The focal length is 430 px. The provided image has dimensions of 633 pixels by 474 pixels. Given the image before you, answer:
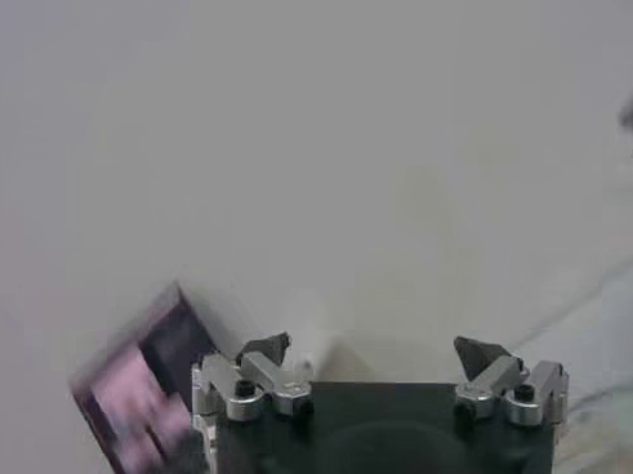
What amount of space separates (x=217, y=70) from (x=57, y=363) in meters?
0.682

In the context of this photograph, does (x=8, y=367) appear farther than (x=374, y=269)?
Yes

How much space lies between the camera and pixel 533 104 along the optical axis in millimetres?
611

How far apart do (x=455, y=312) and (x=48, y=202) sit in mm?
795

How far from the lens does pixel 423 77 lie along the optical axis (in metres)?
0.656

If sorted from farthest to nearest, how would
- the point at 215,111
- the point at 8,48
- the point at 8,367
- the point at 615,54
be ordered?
1. the point at 8,367
2. the point at 8,48
3. the point at 215,111
4. the point at 615,54

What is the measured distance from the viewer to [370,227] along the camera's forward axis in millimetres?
707

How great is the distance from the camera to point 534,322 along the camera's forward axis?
2.103ft

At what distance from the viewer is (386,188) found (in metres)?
0.692

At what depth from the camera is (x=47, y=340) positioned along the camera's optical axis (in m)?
0.924

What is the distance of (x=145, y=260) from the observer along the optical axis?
0.849m

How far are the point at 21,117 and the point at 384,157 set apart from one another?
703mm

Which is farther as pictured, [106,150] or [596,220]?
[106,150]

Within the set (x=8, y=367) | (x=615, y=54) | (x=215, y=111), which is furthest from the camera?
(x=8, y=367)

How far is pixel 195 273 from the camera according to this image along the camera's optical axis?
0.820m

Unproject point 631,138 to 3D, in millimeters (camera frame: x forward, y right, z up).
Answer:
(574, 459, 144)

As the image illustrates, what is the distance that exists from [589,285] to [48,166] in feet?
3.199

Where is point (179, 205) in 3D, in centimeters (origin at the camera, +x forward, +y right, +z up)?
(81.5, -25.1, 5.9)

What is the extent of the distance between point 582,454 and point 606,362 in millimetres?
113

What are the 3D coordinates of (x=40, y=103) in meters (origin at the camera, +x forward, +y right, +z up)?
(0.847, -0.518, 0.252)

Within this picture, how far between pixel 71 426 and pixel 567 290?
3.276ft

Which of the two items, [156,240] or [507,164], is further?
[156,240]

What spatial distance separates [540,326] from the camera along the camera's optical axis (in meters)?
0.616
